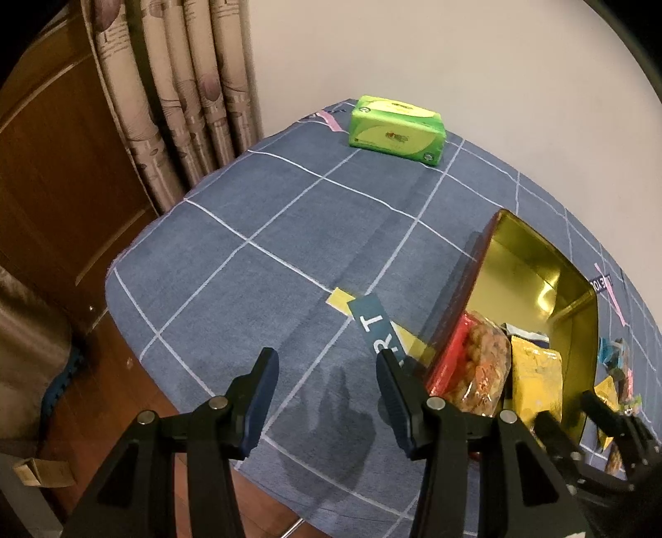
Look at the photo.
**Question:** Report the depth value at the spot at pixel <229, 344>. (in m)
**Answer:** It's 0.19 metres away.

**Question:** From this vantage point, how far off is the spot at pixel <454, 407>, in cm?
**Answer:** Somewhere near 7 centimetres.

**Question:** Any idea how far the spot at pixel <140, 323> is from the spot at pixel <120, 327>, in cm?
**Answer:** Best guess: 3 centimetres.

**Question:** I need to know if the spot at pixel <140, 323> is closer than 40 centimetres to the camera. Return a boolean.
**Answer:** true

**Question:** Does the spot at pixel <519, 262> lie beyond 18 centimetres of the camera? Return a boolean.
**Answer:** true

